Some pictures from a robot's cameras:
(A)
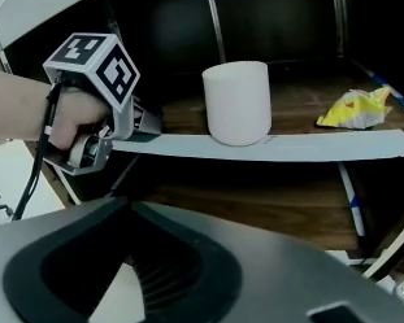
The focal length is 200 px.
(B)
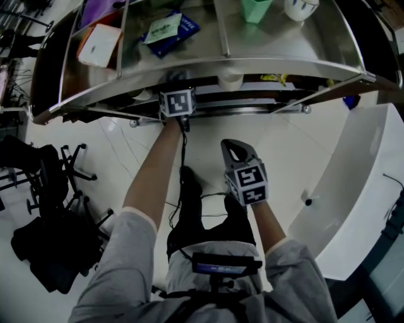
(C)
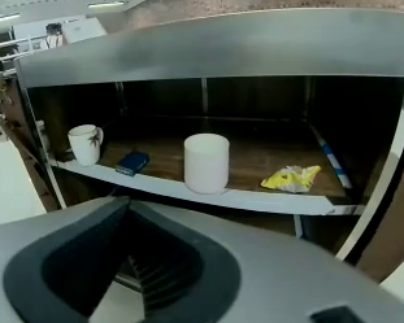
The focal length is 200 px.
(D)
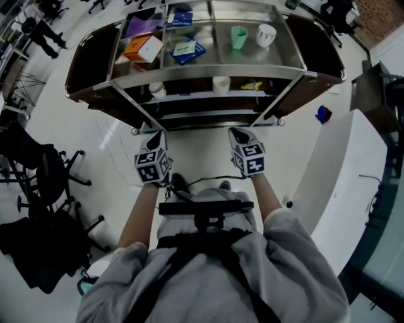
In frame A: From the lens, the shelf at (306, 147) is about 26.3 centimeters away.
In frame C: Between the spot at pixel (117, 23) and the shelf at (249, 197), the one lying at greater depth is the spot at pixel (117, 23).
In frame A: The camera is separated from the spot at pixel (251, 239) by 8.7 centimeters.
